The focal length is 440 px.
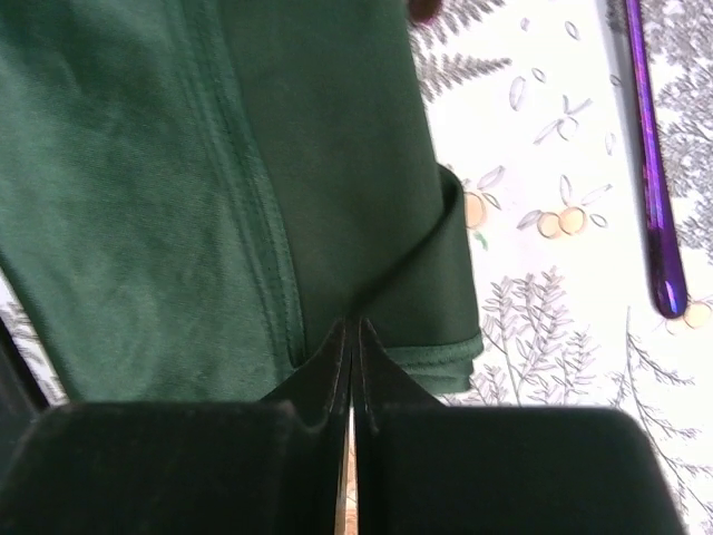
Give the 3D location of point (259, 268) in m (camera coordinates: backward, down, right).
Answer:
(-0.161, -0.002, -0.036)

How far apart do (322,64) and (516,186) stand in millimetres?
77

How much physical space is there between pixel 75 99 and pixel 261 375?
11.9cm

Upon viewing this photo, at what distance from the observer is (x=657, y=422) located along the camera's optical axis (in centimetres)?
17.5

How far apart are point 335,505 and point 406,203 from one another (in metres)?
0.102

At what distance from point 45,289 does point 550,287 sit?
195mm

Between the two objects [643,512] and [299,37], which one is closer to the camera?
[643,512]

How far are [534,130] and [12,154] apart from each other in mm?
182

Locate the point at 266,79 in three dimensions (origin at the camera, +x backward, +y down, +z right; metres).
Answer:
(-0.140, -0.062, -0.029)

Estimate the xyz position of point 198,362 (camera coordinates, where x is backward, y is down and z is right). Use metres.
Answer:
(-0.175, 0.036, -0.063)

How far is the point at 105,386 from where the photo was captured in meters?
0.181

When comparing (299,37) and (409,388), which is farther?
(299,37)

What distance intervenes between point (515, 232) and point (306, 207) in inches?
2.94

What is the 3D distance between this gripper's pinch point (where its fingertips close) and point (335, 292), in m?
0.017

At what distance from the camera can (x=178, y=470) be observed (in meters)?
0.031

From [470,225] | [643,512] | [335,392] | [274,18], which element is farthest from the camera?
[470,225]

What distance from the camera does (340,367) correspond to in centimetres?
10.0

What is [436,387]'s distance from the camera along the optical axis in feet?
0.541

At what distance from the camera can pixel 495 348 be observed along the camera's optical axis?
0.559ft

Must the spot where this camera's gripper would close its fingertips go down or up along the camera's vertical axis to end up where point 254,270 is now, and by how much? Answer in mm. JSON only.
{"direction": "up", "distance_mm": 20}

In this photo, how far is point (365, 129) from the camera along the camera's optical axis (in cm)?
14.2

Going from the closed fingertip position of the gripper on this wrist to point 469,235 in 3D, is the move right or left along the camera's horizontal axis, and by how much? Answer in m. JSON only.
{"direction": "right", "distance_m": 0.042}

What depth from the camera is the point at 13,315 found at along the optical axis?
0.183 m

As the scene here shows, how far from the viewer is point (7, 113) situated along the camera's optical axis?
15.0cm

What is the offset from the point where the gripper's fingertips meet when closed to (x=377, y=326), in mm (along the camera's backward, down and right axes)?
(-7, 0, 9)

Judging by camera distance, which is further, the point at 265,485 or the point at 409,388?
the point at 409,388

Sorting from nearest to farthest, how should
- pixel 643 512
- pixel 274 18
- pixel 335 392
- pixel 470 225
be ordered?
1. pixel 643 512
2. pixel 335 392
3. pixel 274 18
4. pixel 470 225
